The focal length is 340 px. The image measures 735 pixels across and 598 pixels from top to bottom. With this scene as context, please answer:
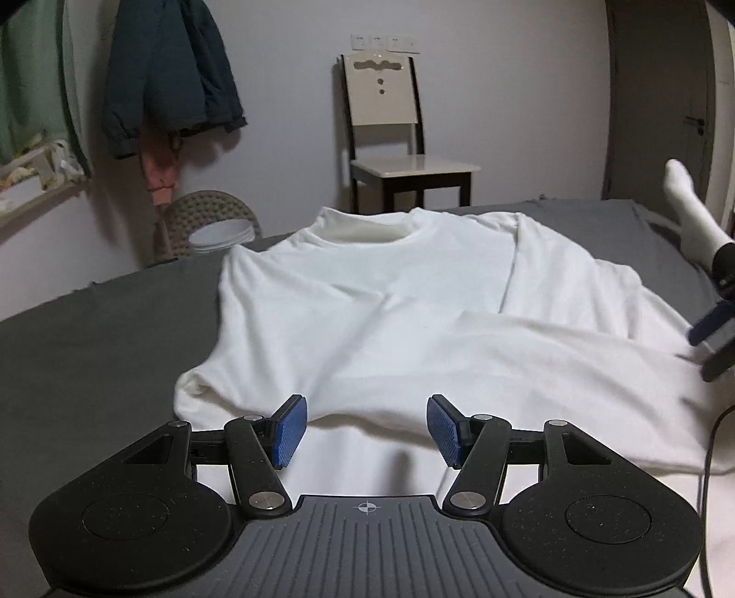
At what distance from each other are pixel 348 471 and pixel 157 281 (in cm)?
31.9

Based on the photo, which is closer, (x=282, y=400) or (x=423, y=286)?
(x=282, y=400)

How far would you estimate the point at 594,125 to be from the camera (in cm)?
168.7

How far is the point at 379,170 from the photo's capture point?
3.639ft

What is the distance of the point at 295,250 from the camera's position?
1.199 feet

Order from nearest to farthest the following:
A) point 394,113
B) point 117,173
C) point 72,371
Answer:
1. point 72,371
2. point 117,173
3. point 394,113

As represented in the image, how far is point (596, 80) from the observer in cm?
150.7

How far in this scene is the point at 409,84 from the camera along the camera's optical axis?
1.274 m

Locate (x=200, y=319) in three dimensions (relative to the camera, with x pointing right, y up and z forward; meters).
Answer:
(-0.146, 0.002, 0.278)

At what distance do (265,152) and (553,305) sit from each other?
1.384 metres

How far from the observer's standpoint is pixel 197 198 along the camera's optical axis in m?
1.261

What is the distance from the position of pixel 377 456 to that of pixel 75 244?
3.511 ft

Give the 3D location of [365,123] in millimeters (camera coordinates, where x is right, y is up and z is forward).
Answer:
(-8, 834, 1294)

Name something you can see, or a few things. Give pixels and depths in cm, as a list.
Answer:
- chair (404, 137): 142.5 cm
- dark jacket (169, 77): 71.7 cm
- white long-sleeved shirt (391, 313): 26.1 cm
- woven basket (204, 206): 128.3 cm
- grey bed (101, 331): 26.8 cm

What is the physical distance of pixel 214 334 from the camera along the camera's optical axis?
10.20 inches

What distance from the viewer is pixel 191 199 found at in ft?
4.100

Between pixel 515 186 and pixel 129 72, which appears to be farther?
pixel 515 186

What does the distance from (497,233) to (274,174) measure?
1242 mm
